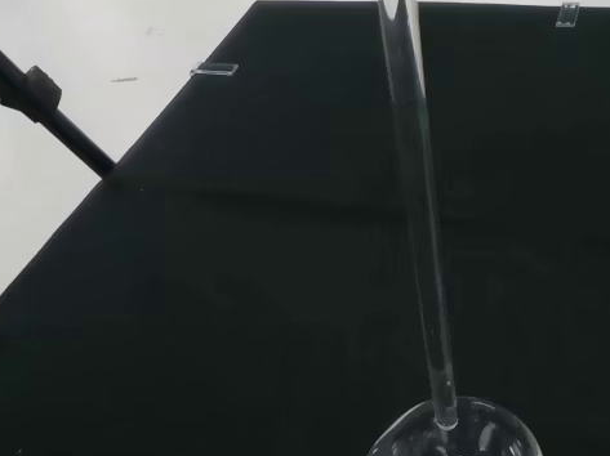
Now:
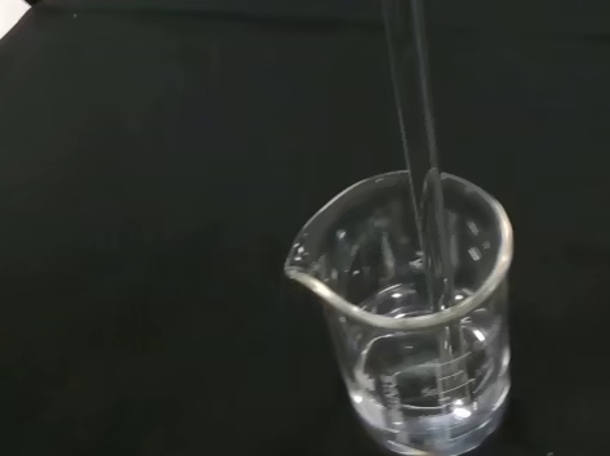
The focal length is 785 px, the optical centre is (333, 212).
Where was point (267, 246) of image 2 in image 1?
[318, 426]
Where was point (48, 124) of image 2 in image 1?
[120, 296]
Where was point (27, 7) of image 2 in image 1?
[99, 178]
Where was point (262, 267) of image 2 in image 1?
[315, 446]
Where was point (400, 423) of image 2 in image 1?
out of view
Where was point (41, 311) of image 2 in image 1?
out of view
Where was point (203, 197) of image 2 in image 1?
[260, 375]
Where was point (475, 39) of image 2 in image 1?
[493, 233]
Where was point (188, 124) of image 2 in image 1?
[245, 302]
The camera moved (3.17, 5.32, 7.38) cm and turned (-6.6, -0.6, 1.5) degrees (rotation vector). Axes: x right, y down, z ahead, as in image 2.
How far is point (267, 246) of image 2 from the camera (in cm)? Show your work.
Match in image 1: (318, 426)
Lens distortion: small
Corrected for the turn = (318, 426) rotated by (6.6, 0.6, -1.5) degrees = (331, 332)
Shift in y = 332 - 246 = 86 px
Pixels from centre = 332 - 212 = 120 px
Depth = (focal length * move down - pixels from centre * move ahead) / shift = (785 * 5.32 - 120 * 7.38) / 86 = (4176.2 - 885.6) / 86 = 3290.6 / 86 = 38.3 cm
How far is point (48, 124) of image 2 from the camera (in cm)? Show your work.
Match in image 1: (120, 296)
Lens distortion: small
Corrected for the turn = (120, 296) rotated by (6.6, 0.6, -1.5) degrees = (131, 211)
Shift in y = 211 - 124 = 87 px
Pixels from centre = 211 - 212 = -1 px
Depth = (focal length * move down - pixels from centre * move ahead) / shift = (785 * 5.32 - (-1) * 7.38) / 87 = (4176.2 - (-7.38)) / 87 = 4183.58 / 87 = 48.1 cm
